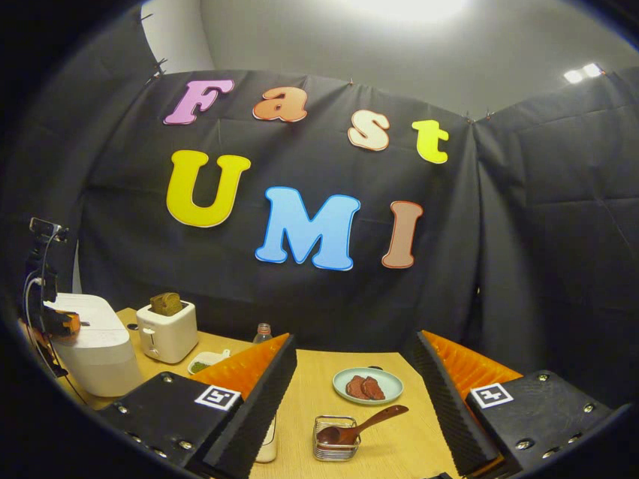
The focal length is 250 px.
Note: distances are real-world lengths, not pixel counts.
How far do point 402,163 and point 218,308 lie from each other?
39.44 inches

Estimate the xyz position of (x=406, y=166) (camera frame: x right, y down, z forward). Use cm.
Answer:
(36.9, -36.1, 95.4)

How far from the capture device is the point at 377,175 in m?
0.932

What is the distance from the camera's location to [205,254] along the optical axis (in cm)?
83.0

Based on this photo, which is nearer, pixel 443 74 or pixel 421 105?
pixel 421 105

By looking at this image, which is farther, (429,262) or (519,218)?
(429,262)

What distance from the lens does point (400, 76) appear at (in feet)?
3.846

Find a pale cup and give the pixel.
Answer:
[266,441]

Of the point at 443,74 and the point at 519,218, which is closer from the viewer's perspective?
the point at 519,218

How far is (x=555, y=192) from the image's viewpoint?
533mm

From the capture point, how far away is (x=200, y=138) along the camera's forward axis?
832 millimetres

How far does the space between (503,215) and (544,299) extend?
17.02 inches

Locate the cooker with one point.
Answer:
(94,347)

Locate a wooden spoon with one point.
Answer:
[365,424]

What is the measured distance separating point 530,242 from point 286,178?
3.157ft

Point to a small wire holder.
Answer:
(336, 450)

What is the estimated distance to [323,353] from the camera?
78.6 cm

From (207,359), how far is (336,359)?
436 millimetres

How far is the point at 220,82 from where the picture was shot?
2.754ft

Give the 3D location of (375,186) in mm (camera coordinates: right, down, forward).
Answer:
(222, -241, 929)

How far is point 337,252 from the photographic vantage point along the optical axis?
0.894m
